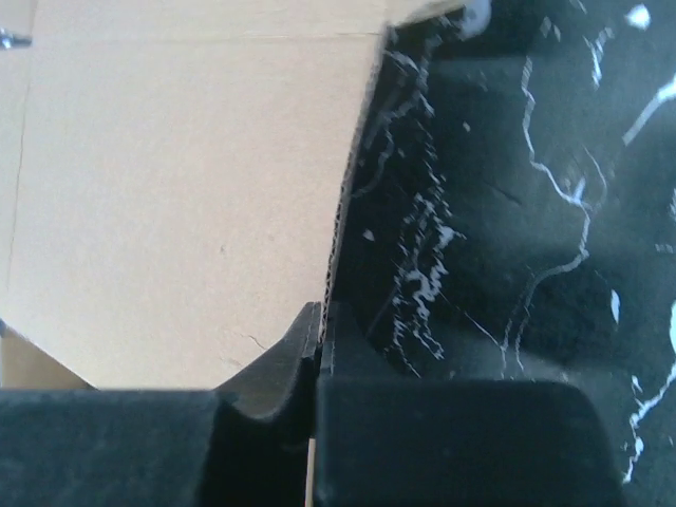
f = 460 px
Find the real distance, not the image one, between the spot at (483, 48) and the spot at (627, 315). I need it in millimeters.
They're about 111 millimeters apart.
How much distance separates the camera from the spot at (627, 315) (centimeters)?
Looks like 15.5 centimeters.
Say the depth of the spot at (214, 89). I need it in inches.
The camera is 9.0 inches from the spot at (214, 89).
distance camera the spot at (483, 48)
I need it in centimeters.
17.3 centimeters or so.
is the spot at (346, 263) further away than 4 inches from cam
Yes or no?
yes
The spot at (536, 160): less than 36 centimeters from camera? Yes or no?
yes
